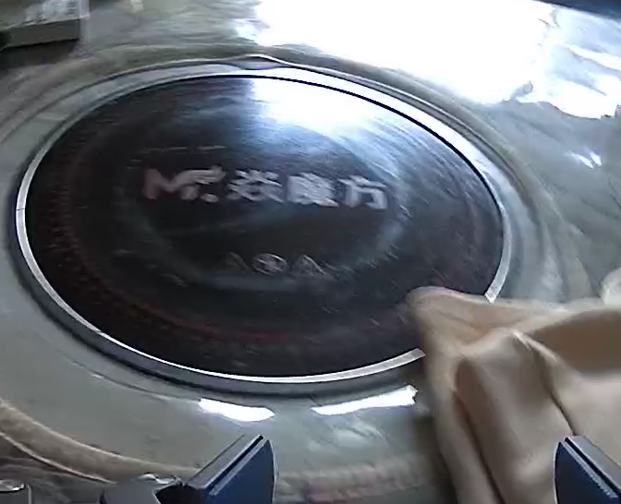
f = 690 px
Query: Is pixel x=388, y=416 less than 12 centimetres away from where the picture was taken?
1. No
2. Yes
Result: 1
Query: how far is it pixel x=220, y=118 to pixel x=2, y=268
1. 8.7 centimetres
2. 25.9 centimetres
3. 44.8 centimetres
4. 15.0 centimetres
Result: 4
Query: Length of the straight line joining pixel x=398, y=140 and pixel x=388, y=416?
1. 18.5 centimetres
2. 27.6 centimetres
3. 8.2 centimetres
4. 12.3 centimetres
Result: 1
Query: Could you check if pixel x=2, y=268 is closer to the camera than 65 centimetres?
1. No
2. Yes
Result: 2
